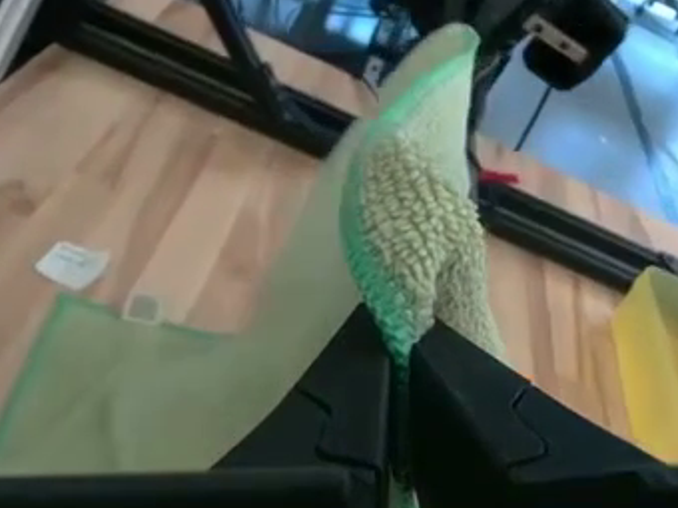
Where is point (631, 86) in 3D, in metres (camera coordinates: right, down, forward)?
(1.639, -0.941, 3.580)

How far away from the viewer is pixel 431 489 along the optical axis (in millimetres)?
86

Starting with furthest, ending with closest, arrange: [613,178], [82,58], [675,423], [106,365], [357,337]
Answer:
[613,178]
[82,58]
[675,423]
[106,365]
[357,337]

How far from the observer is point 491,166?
73.8cm

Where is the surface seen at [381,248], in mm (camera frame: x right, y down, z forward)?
(7, -1, 99)

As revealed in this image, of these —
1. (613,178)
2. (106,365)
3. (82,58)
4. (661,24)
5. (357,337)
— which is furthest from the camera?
(661,24)

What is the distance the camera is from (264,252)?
1.741 feet

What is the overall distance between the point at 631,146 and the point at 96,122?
3007 millimetres

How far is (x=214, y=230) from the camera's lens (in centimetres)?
52.6

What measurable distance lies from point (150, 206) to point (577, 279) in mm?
429

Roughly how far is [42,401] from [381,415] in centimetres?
37.0

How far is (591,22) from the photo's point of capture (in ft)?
1.201

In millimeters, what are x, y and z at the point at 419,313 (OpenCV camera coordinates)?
(12, 9, 95)

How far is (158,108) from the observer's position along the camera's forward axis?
0.595 m

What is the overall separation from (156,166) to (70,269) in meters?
0.132

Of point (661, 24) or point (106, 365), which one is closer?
point (106, 365)

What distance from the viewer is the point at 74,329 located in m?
0.424

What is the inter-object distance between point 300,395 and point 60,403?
14.23 inches

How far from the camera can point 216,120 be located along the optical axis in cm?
61.6

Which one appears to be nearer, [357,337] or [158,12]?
[357,337]

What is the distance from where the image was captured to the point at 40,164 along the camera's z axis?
499 mm

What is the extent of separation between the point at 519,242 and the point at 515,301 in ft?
0.279
